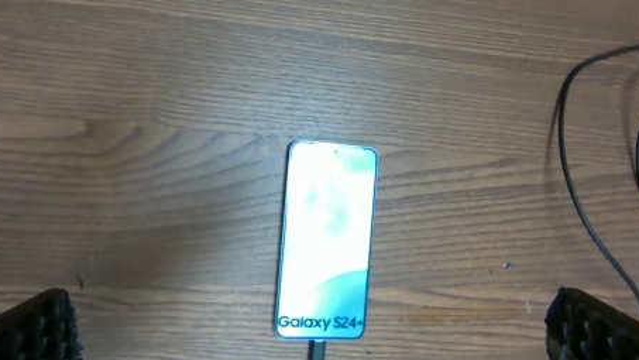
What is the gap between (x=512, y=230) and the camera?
1.419ft

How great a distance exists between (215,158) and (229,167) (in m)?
0.01

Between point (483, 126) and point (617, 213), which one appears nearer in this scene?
point (483, 126)

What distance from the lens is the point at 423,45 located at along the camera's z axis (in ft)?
1.33

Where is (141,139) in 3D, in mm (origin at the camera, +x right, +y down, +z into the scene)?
(-137, -32, 345)

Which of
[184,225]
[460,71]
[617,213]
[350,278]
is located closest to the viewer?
[184,225]

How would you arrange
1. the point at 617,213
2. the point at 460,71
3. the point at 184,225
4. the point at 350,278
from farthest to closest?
the point at 617,213, the point at 460,71, the point at 350,278, the point at 184,225

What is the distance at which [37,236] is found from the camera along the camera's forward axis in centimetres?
32.8

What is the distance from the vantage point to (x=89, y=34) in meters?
0.33

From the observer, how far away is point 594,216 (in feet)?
1.50

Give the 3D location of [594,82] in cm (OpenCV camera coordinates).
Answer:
(27.0, -9.6, 45.6)

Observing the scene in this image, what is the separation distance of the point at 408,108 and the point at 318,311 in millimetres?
188

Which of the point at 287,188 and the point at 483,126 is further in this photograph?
the point at 483,126

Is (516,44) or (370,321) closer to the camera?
(370,321)

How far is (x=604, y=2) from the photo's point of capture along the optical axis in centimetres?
45.8

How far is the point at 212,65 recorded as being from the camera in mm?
359

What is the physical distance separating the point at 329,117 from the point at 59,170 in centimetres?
21.3

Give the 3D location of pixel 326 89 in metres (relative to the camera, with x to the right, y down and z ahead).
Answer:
(0.005, -0.076, 0.383)

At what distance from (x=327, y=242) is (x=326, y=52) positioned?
157 millimetres

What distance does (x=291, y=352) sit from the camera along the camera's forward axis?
0.38 meters

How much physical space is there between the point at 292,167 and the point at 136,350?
0.18m

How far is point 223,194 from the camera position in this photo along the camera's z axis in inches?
14.27

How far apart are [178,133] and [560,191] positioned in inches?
13.98
